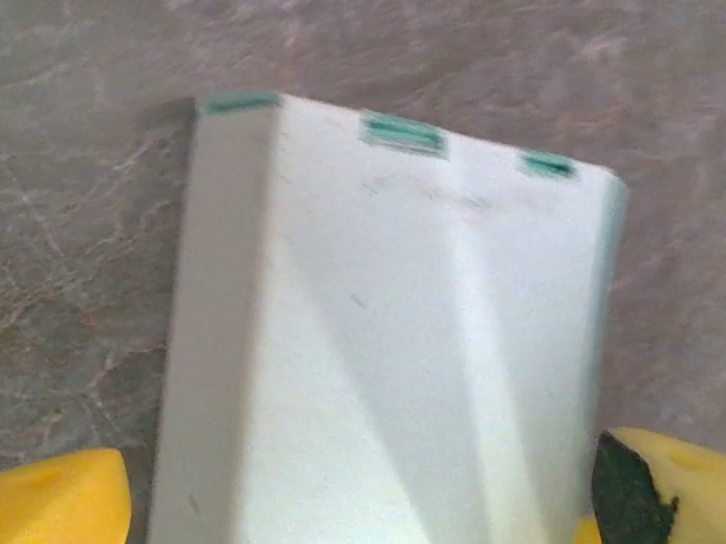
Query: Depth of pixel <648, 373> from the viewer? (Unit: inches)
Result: About 10.7 in
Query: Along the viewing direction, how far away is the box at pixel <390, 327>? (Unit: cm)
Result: About 12.8 cm
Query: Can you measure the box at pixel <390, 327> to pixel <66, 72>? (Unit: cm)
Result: About 8.2 cm
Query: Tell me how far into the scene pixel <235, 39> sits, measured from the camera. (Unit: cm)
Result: About 14.0 cm
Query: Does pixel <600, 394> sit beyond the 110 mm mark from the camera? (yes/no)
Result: Yes
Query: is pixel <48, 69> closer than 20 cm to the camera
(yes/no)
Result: Yes
